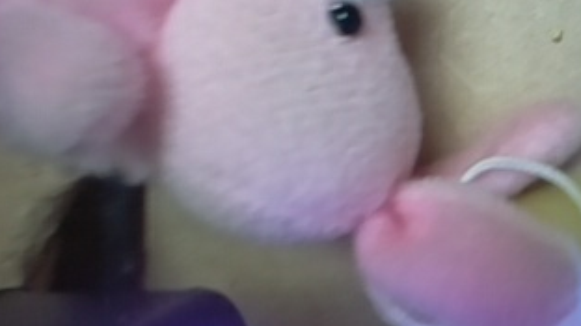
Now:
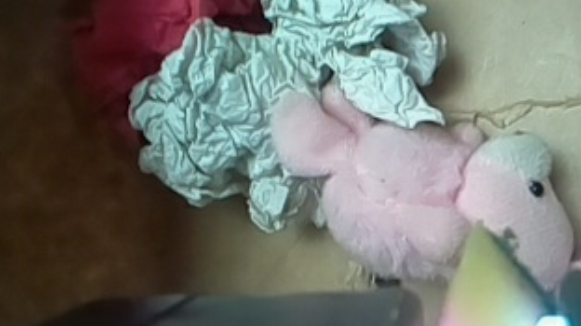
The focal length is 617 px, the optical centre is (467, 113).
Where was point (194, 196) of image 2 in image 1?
out of view
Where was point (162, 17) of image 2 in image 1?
out of view
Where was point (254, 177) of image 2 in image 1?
out of view
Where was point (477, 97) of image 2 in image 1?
out of view
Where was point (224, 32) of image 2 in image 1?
out of view
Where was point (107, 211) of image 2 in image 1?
out of view
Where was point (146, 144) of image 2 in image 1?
out of view
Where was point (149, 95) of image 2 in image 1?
out of view
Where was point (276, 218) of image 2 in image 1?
out of view
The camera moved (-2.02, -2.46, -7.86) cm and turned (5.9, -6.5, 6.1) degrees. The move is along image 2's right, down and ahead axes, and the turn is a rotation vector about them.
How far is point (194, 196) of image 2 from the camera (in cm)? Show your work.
Same point in image 1: out of view, so can't triangulate
Depth ≈ 16.3 cm
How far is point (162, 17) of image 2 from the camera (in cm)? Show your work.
Same point in image 1: out of view, so can't triangulate
Depth ≈ 14.9 cm
